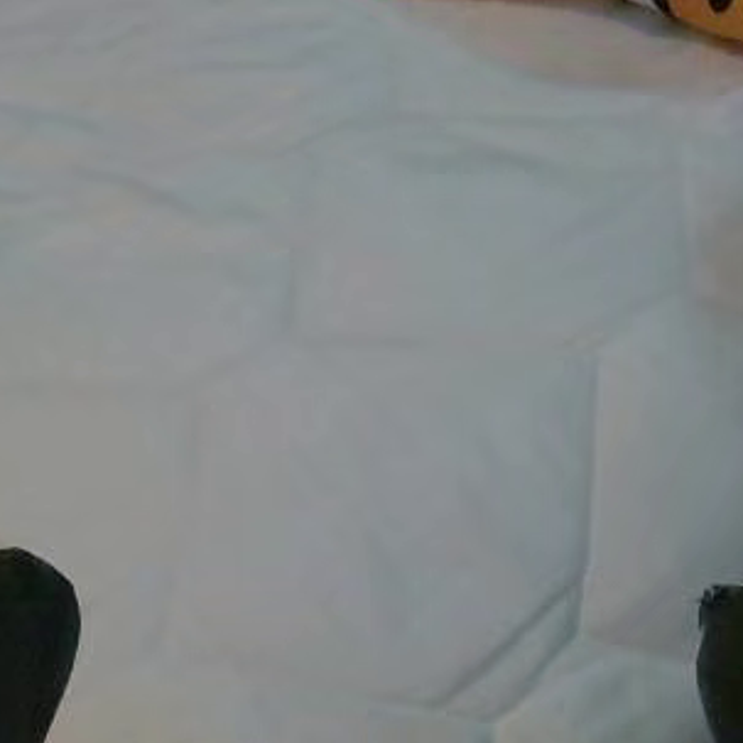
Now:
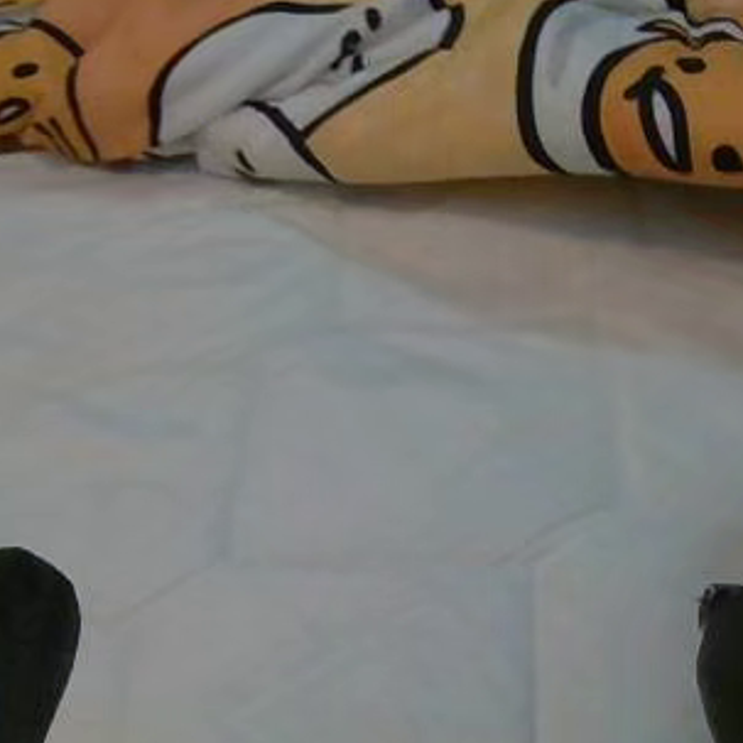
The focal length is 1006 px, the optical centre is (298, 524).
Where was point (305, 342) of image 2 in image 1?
[369, 128]
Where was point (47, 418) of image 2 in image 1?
[104, 199]
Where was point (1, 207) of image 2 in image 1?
out of view
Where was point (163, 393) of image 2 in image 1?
[222, 177]
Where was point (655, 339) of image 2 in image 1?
[731, 131]
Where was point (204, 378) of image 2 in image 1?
[265, 163]
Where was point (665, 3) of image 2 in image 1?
out of view
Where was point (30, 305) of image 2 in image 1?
[82, 87]
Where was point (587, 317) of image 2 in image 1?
[661, 108]
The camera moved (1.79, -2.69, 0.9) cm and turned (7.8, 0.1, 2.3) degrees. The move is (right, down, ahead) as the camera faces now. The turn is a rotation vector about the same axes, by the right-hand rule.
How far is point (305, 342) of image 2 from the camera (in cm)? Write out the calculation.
In image 1: (369, 128)
Lens distortion: small
Without the rotation = (369, 128) rotated by (-7.8, -0.1, -2.3) degrees = (352, 277)
Shift in y = 277 - 342 = -65 px
Pixels from centre = 277 - 524 = -247 px
Depth = (focal length * move down - pixels from centre * move ahead) / shift = (1006 * (-2.69) - (-247) * 0.9) / (-65) = (-2706.14 - (-222.3)) / (-65) = -2483.84 / (-65) = 38.2 cm
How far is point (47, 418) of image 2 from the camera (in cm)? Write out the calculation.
In image 1: (104, 199)
Lens distortion: small
Without the rotation = (104, 199) rotated by (-7.8, -0.1, -2.3) degrees = (99, 352)
Shift in y = 352 - 418 = -66 px
Pixels from centre = 352 - 524 = -172 px
Depth = (focal length * move down - pixels from centre * move ahead) / shift = (1006 * (-2.69) - (-172) * 0.9) / (-66) = (-2706.14 - (-154.8)) / (-66) = -2551.34 / (-66) = 38.7 cm
